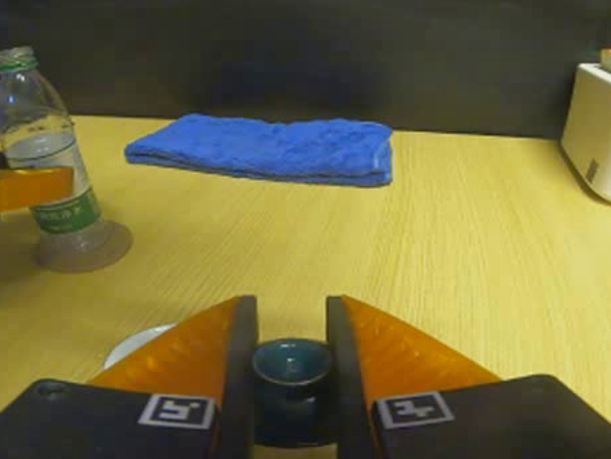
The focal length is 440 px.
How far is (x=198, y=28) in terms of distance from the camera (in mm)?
526

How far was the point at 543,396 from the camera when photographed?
0.07 m

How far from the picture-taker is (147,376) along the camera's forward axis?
0.311ft

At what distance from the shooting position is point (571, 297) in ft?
0.99

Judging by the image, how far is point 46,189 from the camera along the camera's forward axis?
11.39 inches

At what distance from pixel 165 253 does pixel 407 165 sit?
1.045 feet

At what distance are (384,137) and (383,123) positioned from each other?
0.06 metres

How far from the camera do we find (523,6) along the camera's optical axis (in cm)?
42.1

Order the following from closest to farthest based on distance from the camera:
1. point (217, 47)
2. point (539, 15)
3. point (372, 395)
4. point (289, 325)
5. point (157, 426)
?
point (157, 426) < point (372, 395) < point (289, 325) < point (539, 15) < point (217, 47)

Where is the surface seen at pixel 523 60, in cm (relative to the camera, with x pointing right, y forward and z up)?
(30.2, 48.4, 24.3)

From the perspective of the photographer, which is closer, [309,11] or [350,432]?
[350,432]

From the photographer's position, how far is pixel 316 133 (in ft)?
1.91

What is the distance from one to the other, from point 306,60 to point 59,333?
19.07 inches

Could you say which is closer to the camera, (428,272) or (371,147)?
(428,272)

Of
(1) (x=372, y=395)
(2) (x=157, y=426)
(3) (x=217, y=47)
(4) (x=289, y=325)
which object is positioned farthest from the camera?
(3) (x=217, y=47)

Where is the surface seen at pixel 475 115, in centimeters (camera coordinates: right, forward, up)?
(25.2, 57.2, 17.9)

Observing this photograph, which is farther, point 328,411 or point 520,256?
point 520,256

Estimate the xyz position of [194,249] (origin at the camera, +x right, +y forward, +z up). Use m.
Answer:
(-0.102, 0.390, -0.024)

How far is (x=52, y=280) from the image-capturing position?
1.101 feet

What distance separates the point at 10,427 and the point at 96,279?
31.2 cm

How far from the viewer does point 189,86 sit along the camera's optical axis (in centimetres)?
60.8

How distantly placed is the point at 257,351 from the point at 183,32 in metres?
0.57

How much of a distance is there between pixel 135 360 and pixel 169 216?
1.163 ft
